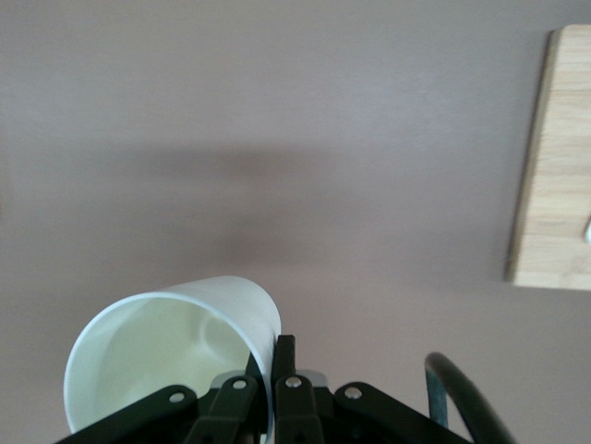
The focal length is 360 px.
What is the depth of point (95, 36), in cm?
34.0
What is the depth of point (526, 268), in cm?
35.2
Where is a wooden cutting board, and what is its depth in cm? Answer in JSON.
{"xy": [550, 252], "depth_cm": 34.6}
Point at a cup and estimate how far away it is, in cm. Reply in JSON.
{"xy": [194, 332], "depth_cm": 20.4}
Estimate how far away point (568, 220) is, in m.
0.337
